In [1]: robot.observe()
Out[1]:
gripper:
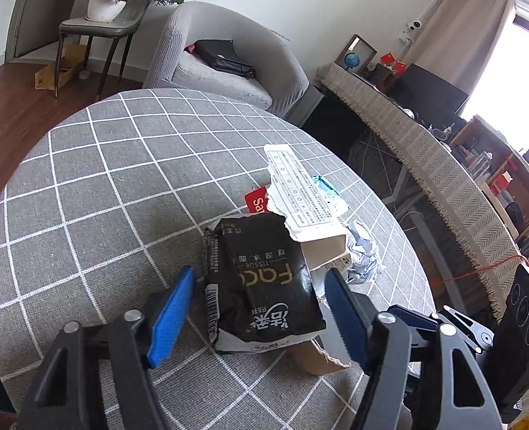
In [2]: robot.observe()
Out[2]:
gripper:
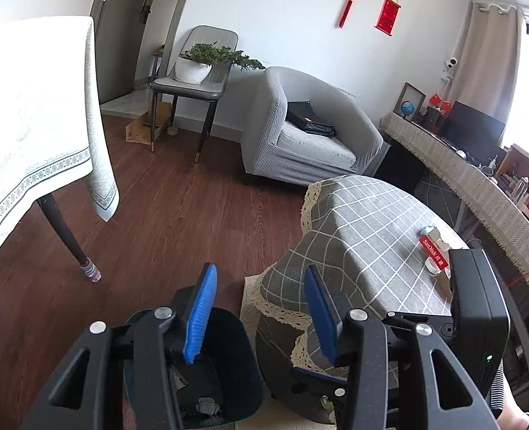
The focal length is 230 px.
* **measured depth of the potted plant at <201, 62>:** 102.4 cm
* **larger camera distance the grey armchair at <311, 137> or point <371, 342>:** the grey armchair at <311, 137>
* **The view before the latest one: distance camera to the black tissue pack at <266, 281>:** 10.3 cm
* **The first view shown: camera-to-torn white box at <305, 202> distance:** 11.7 cm
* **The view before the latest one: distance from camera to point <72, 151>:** 12.1 cm
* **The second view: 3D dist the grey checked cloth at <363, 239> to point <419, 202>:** 37.7 cm
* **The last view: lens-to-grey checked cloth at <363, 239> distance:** 29.6 cm
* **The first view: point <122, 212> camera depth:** 12.2 cm
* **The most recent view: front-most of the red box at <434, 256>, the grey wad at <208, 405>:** the red box
